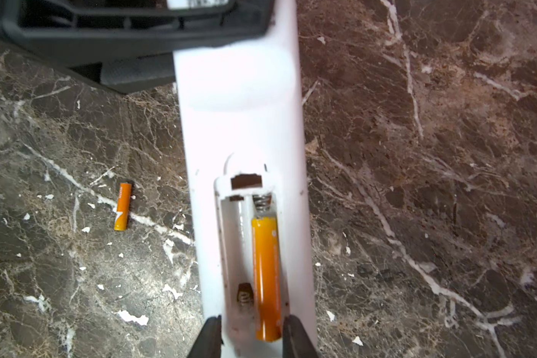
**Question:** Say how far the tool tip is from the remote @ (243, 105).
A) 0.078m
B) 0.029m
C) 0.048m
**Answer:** A)

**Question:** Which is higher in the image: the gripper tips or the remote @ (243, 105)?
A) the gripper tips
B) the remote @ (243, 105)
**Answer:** B)

